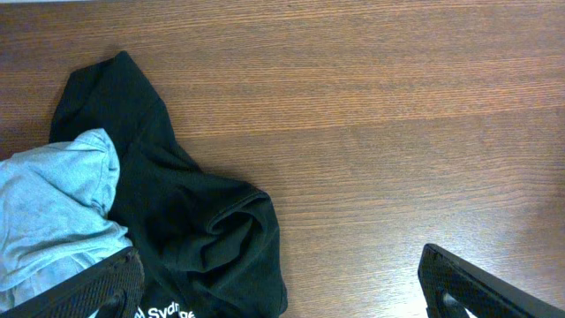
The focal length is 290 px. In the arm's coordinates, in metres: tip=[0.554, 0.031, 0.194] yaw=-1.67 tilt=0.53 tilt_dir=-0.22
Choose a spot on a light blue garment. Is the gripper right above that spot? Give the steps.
Light blue garment: at (53, 212)
Spot straight below the gripper: (268, 209)
Offset right in the image ≈ -0.180 m
Offset up in the image ≈ -0.002 m
Image right, in the arm's axes = (cos(yaw), sin(yaw)) = (cos(-1.67), sin(-1.67)) = (-0.099, -0.995)
Image up, in the arm's axes = (-sin(yaw), cos(yaw)) = (0.995, -0.099)
Move = offset right × image right + offset up × image up = -0.180 × (-0.099, -0.995) + (-0.002) × (0.995, -0.099) = (0.016, 0.179) m
Goal = tip + move = (0.554, 0.031) + (0.016, 0.179) = (0.570, 0.210) m
Distance to move = √(0.016² + 0.179²) = 0.180 m
Lined up (within 0.02 m)? 0.180 ≥ 0.02, so no
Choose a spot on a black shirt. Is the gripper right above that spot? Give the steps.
Black shirt: at (185, 230)
Spot straight below the gripper: (268, 209)
Offset right in the image ≈ -0.076 m
Offset up in the image ≈ -0.021 m
Image right, in the arm's axes = (cos(yaw), sin(yaw)) = (cos(-1.67), sin(-1.67)) = (-0.099, -0.995)
Image up, in the arm's axes = (-sin(yaw), cos(yaw)) = (0.995, -0.099)
Move = offset right × image right + offset up × image up = -0.076 × (-0.099, -0.995) + (-0.021) × (0.995, -0.099) = (-0.013, 0.078) m
Goal = tip + move = (0.554, 0.031) + (-0.013, 0.078) = (0.541, 0.109) m
Distance to move = √((-0.013)² + 0.078²) = 0.079 m
Lined up (within 0.02 m)? 0.079 ≥ 0.02, so no
